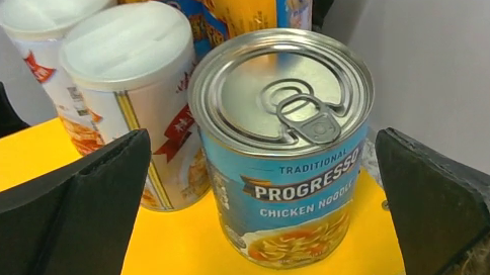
Pushing the round silver-topped can at (x=280, y=96) in a straight line until it touches the white-lidded can at (x=128, y=57): which way does the round silver-topped can at (x=280, y=96) travel in the camera's view, right or left? left
If you sort the round silver-topped can at (x=280, y=96) and the white-lidded can at (x=128, y=57) by negative x ascending, which is at index 0, the round silver-topped can at (x=280, y=96) or the white-lidded can at (x=128, y=57)? the round silver-topped can
